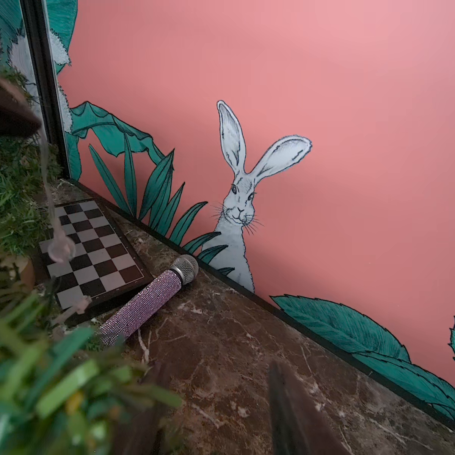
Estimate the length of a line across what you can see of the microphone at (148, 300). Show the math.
Physical size ≈ 19.5 cm
Edges: (102, 342), (195, 259)
Apparent size = √((195 - 102)² + (342 - 259)²) = 125 px
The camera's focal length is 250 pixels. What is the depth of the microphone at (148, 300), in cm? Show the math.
Distance = focal length × physical size / apparent size = 250 × 19.5 / 125 = 39.0 cm
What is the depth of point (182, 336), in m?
0.407
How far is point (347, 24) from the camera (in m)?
0.302
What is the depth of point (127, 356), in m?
0.367
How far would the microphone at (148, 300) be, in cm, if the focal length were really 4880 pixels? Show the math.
Distance = focal length × physical size / apparent size = 4880 × 19.5 / 125 = 761.3 cm
